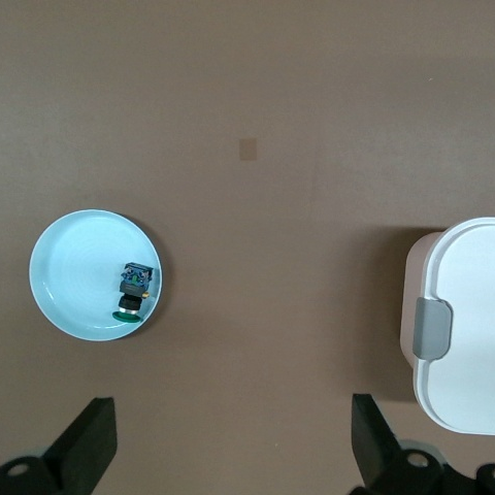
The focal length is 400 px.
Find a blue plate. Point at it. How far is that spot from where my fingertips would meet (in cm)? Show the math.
Where the fingertips would meet: at (236, 403), depth ≈ 16.4 cm
Blue plate: at (79, 257), depth ≈ 56.2 cm
Ahead = object depth − fingertip depth = 56.2 − 16.4 = 39.8 cm
Right of the fingertips ≈ -24.6 cm
Down from the fingertips ≈ -5.5 cm
Distance = √(ahead² + right² + down²) = √(39.8² + (-24.6)² + (-5.5)²) = 47.1 cm
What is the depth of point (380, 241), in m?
0.556
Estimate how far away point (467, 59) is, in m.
0.527
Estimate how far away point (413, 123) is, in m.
0.538
